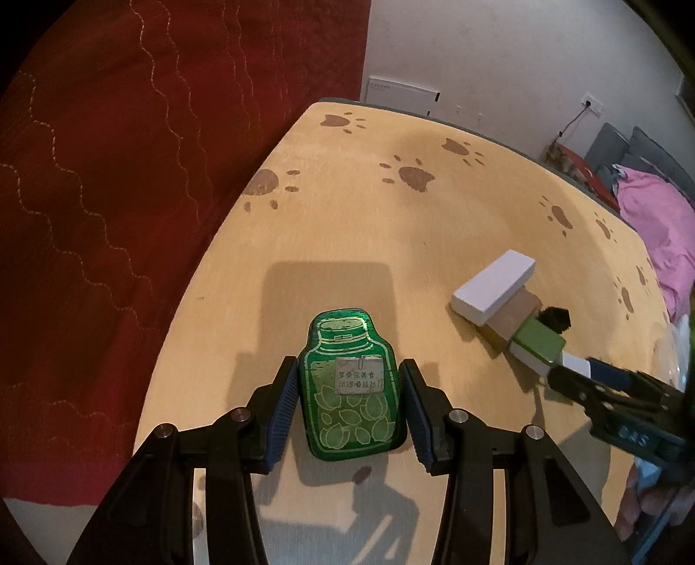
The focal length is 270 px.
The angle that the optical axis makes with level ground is 60°.
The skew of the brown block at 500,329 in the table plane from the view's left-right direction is 35°.
